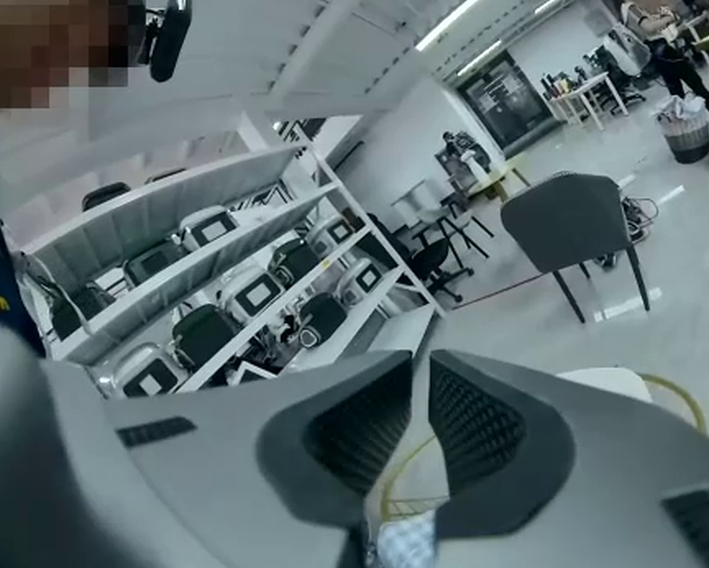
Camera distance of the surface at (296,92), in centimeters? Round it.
266

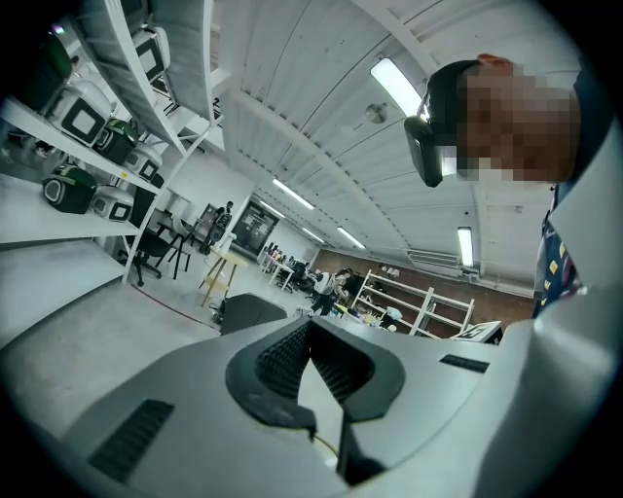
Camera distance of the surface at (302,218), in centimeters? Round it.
569

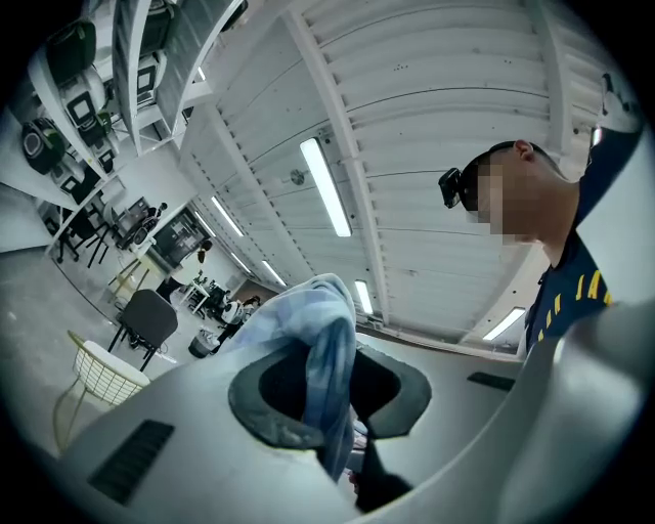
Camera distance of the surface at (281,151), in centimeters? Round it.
189

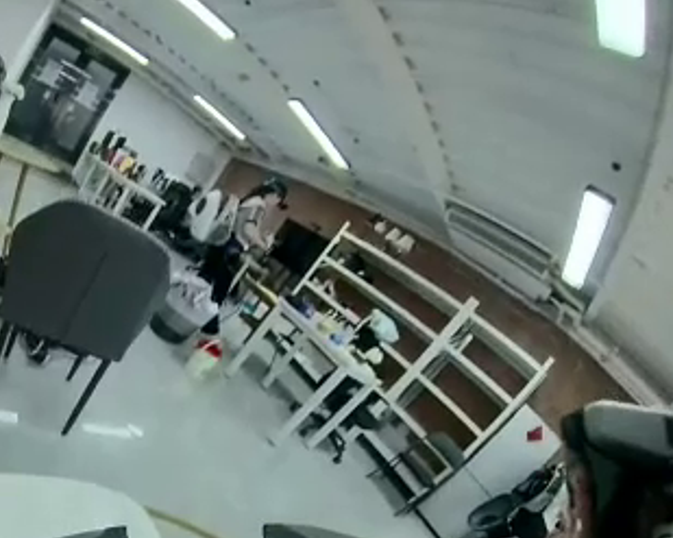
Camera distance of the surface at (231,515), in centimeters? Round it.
114

